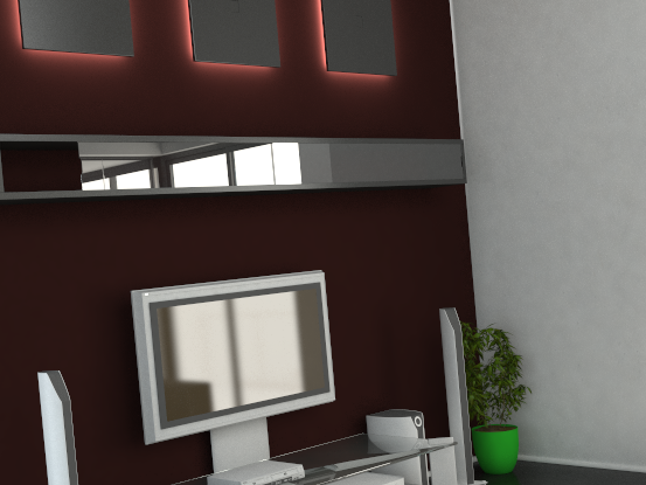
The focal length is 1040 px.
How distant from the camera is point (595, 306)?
23.3ft

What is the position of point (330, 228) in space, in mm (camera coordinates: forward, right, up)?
(6659, 41, 88)

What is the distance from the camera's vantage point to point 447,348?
6.78m

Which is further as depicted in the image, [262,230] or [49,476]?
[262,230]

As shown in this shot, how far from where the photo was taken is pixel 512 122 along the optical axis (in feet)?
24.4

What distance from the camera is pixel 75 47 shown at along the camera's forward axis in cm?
528

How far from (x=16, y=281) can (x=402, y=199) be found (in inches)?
120

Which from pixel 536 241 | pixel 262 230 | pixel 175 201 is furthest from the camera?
pixel 536 241

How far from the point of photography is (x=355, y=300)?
679 cm

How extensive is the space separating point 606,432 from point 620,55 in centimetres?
246

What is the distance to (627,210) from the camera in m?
6.91

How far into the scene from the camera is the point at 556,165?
7229 millimetres

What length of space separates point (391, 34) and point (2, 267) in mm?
3366

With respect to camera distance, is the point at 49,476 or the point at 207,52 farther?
the point at 207,52

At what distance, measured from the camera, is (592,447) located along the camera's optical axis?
715 cm

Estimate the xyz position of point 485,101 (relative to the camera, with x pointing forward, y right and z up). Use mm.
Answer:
(7587, 1143, 1001)

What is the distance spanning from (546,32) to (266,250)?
254 cm

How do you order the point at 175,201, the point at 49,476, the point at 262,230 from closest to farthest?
the point at 49,476
the point at 175,201
the point at 262,230

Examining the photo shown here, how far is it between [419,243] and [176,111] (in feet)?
7.36

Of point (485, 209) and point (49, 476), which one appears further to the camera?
point (485, 209)

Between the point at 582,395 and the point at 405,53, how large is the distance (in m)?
2.63

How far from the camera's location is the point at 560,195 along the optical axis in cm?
722

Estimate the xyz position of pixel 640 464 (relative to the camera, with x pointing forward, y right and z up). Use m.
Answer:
(6.93, 2.05, -1.45)
